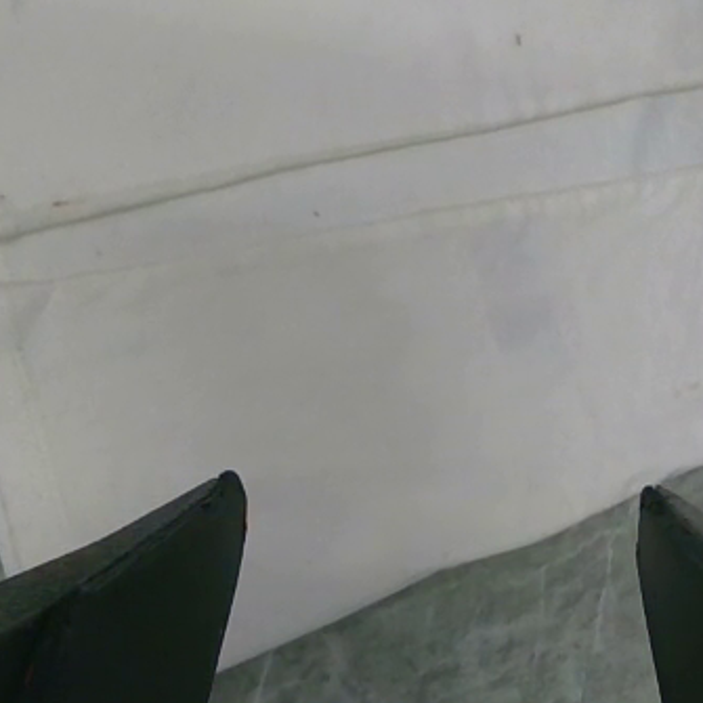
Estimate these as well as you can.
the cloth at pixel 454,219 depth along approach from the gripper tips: 0.177 meters
